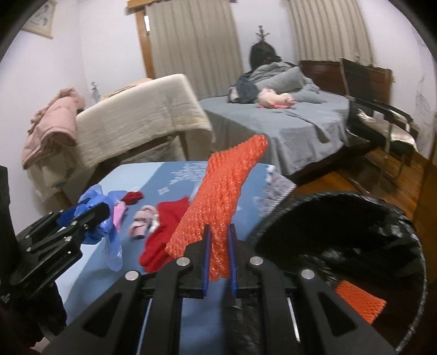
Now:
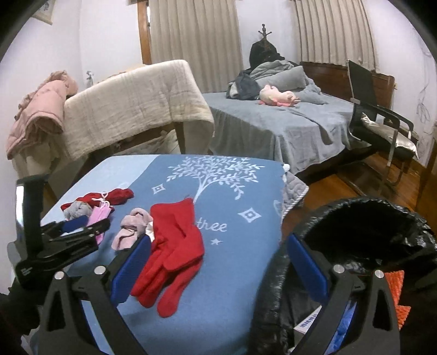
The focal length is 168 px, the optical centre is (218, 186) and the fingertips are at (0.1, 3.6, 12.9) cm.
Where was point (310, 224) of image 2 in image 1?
[276, 216]
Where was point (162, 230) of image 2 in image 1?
[164, 220]
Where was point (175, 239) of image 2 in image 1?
[174, 226]
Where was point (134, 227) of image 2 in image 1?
[144, 219]
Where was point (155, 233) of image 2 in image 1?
[160, 221]
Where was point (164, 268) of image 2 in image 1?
[165, 246]
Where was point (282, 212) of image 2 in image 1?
[267, 207]
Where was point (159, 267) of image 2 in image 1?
[161, 245]
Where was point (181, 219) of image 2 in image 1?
[179, 213]
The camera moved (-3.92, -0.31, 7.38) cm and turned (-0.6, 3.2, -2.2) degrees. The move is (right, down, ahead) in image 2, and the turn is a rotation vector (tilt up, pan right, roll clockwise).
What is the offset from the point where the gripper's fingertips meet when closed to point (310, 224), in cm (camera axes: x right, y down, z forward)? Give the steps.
Match in image 1: (276, 216)
Lens distortion: too large to triangulate
Estimated depth ≈ 19.7 cm
Right of the camera ≈ 12.2 cm
Down from the camera ≈ 5.2 cm
From the fingertips = (right, down, depth) - fingertips = (12.2, 5.2, 19.7) - (0.1, 3.6, 12.9) = (12.1, 1.6, 6.8) cm
Between the fingers? no
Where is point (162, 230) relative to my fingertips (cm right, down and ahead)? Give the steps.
Match in image 1: (164, 220)
Lens distortion: too large to triangulate
Estimated depth ≈ 18.0 cm
Right of the camera ≈ -6.4 cm
Down from the camera ≈ 5.0 cm
From the fingertips = (right, down, depth) - fingertips = (-6.4, 5.0, 18.0) - (0.1, 3.6, 12.9) = (-6.5, 1.4, 5.1) cm
Between the fingers? no
